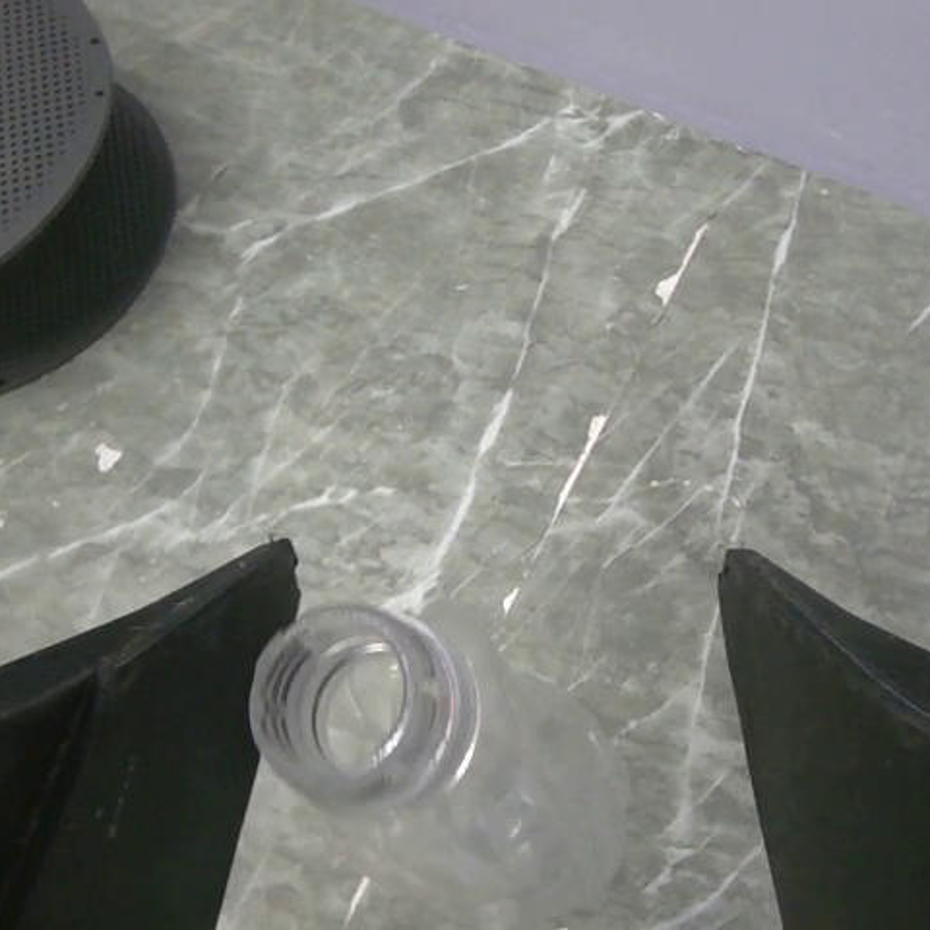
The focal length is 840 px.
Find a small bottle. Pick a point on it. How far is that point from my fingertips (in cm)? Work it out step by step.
Where the fingertips would meet: at (503, 567), depth ~ 14.9 cm
Small bottle: at (462, 847), depth ~ 29.5 cm
Ahead = object depth - fingertip depth = 29.5 - 14.9 = 14.6 cm
Right of the fingertips ~ -2.0 cm
Down from the fingertips ~ 11.7 cm
Distance = sqrt(ahead**2 + right**2 + down**2) = sqrt(14.6**2 + (-2.0)**2 + 11.7**2) = 18.8 cm
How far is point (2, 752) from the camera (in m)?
0.07
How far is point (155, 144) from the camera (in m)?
0.41
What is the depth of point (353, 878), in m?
0.29
